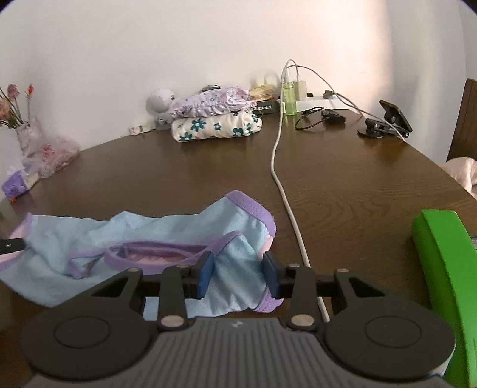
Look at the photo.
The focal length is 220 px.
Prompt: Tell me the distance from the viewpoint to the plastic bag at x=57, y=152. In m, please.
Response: 0.597 m

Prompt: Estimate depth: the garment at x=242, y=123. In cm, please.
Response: 41.1 cm

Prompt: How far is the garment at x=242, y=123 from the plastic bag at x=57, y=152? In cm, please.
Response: 69.2 cm

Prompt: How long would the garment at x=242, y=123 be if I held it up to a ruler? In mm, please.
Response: 193 mm

